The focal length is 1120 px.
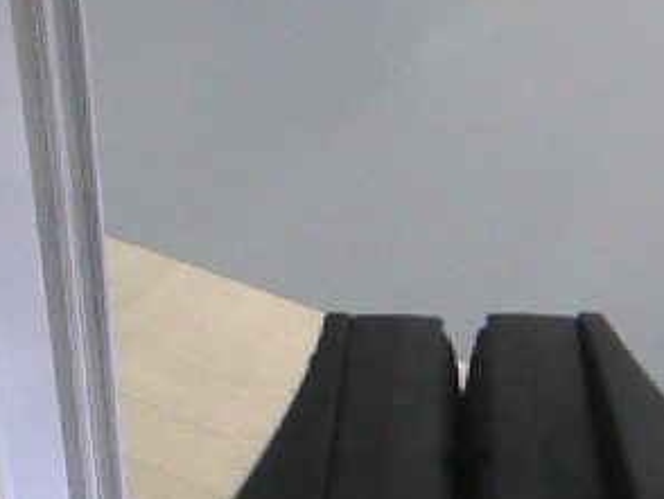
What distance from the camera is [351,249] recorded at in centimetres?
173.1

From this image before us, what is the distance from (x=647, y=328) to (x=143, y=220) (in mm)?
783

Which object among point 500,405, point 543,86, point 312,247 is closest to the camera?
point 500,405

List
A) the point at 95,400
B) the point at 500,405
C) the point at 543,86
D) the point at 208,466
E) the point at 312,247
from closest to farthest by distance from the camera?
the point at 500,405, the point at 95,400, the point at 208,466, the point at 312,247, the point at 543,86

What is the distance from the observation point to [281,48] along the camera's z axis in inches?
86.73

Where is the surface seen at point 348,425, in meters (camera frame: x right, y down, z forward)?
(0.002, 0.015, 0.098)

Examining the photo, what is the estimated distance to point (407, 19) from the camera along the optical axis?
2.309 metres

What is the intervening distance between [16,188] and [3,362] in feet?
0.552

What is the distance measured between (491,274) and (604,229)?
0.225m

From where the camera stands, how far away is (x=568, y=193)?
6.050 ft

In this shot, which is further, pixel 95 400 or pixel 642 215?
pixel 642 215

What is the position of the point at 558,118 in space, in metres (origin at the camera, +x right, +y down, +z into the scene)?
(0.414, -0.237, 2.018)

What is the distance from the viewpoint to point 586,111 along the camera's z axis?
2.039m

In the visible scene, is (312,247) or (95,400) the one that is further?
(312,247)

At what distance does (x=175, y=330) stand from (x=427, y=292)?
36.5cm

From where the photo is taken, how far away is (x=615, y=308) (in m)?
1.638

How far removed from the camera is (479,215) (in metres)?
1.795

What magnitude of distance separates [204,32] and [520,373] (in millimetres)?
2207

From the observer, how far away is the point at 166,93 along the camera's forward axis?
208.2 centimetres

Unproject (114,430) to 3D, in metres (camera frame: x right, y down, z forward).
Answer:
(-0.164, 0.135, 0.910)

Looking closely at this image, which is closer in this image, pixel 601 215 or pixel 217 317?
pixel 217 317

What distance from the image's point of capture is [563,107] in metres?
2.045

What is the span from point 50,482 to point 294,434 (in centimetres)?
88.7
